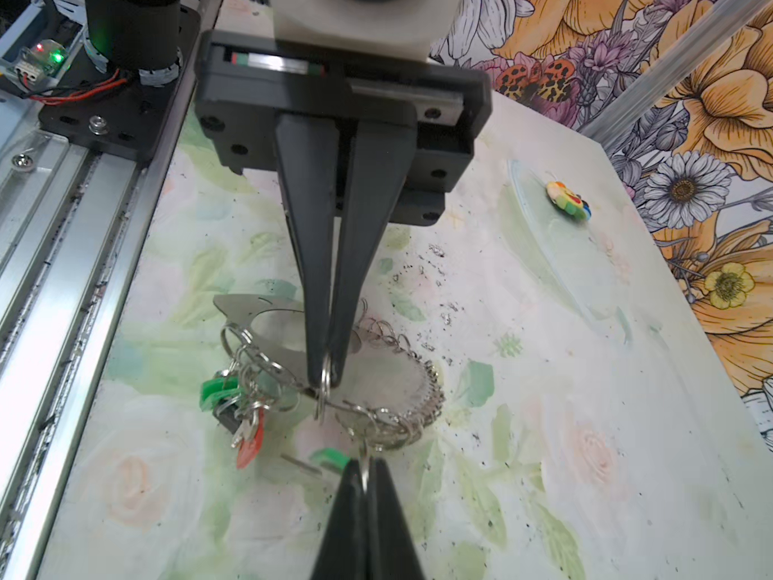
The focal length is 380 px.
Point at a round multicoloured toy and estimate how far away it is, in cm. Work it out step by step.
Pixel: (569, 201)
Endpoints: (546, 184), (589, 218)
Size in pixels = sqrt((589 - 546)**2 + (218 - 184)**2) = 55 px
Real size ~ 7.2 cm
Distance from the camera = focal length * real size / size in pixels = 380 * 7.2 / 55 = 49.7 cm
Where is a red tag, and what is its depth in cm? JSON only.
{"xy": [243, 459], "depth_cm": 19.8}
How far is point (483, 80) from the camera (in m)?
0.14
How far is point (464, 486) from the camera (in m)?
0.26
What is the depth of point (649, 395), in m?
0.41
